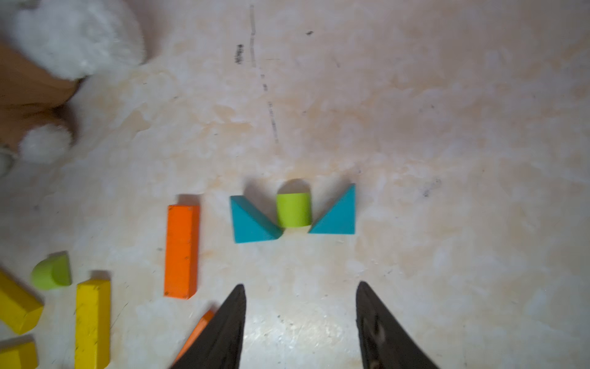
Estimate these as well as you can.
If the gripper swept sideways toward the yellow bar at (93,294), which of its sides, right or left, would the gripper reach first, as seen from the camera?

right

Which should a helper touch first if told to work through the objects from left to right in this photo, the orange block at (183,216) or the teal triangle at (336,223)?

the orange block

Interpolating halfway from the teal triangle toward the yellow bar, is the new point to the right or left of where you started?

left

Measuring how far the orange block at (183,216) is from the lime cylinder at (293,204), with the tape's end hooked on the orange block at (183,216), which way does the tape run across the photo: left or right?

right

